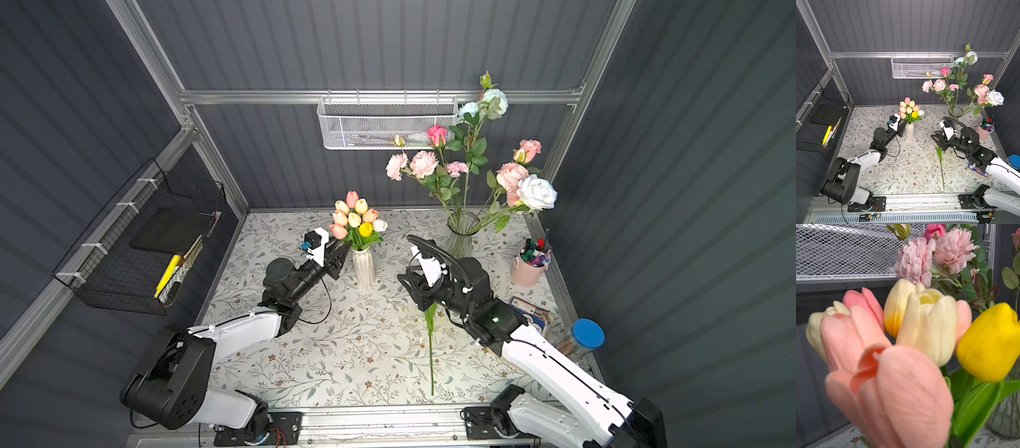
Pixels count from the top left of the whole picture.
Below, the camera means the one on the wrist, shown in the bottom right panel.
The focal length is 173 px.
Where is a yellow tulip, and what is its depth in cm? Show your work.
Position in the image: (994, 341)
Endpoints: (970, 326), (1018, 357)
Span in pixels = √((1018 - 970)² + (357 - 326)²) = 57 px
Actual span ≈ 3.2 cm
Distance = focal length × actual span / span in pixels = 173 × 3.2 / 57 = 9.7 cm
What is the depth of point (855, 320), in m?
0.08
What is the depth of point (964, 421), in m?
0.14
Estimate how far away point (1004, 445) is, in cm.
38.4
